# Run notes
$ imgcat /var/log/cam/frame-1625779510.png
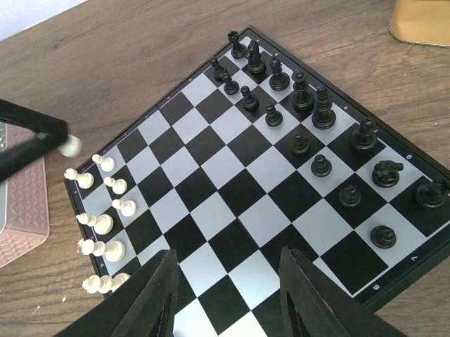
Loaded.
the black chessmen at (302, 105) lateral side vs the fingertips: right
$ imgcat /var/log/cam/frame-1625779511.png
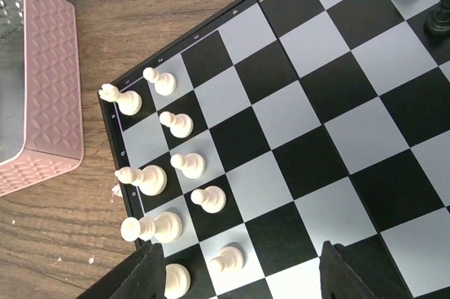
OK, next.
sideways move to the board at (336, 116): 5.2 cm right
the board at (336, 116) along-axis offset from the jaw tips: 9.5 cm
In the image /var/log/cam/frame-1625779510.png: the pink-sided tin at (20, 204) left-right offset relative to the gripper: 23.1 cm left
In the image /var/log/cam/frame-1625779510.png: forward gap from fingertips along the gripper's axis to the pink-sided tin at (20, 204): 18.4 cm
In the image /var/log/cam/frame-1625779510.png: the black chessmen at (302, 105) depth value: 24.2 cm
